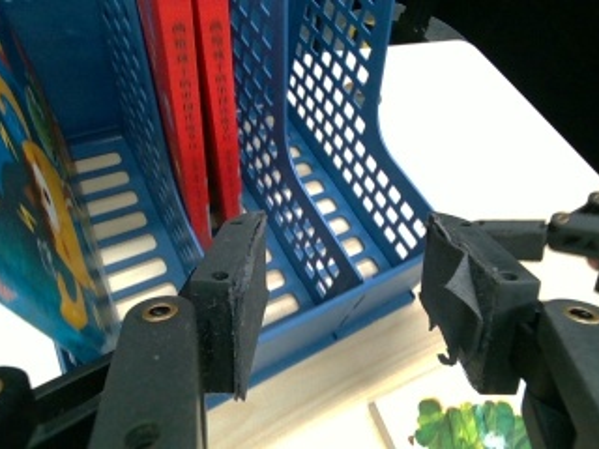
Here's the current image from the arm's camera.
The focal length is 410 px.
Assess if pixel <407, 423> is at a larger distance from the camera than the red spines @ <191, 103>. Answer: yes
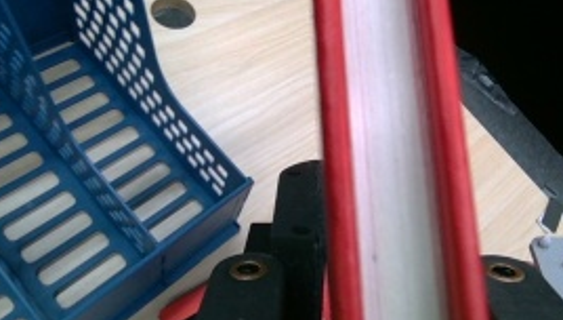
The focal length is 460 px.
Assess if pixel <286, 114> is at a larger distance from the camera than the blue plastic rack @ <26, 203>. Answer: yes
